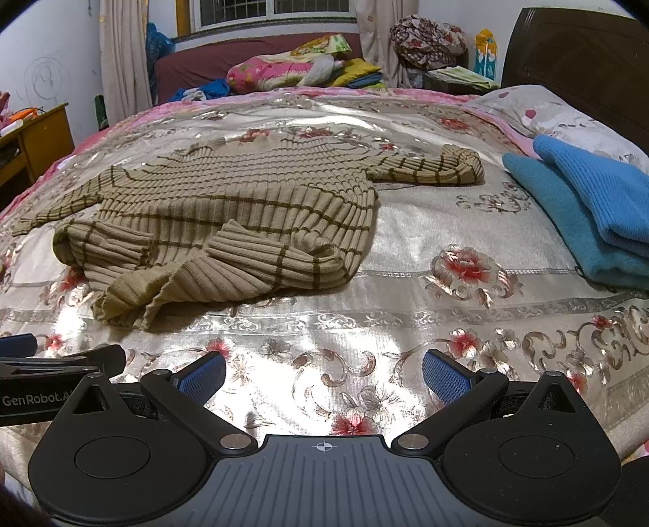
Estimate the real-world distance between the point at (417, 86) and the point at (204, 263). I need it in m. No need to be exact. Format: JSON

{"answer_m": 2.10}

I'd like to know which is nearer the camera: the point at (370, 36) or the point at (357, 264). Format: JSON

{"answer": "point at (357, 264)"}

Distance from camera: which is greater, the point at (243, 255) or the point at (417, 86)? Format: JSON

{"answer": "point at (417, 86)"}

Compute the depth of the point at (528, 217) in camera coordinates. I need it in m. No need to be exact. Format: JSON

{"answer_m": 0.34}

